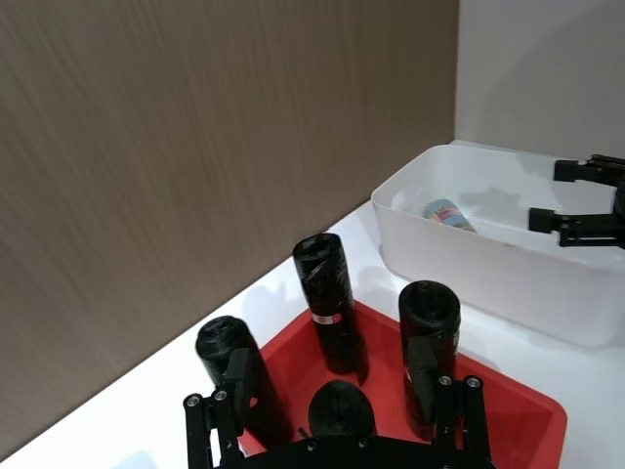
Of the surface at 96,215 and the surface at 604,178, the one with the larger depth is the surface at 96,215.
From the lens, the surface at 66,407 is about 44 cm away.
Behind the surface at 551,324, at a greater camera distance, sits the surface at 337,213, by 27 cm.
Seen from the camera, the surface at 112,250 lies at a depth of 42 cm.
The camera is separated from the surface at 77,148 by 37 cm.
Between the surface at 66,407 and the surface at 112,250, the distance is 19 cm.
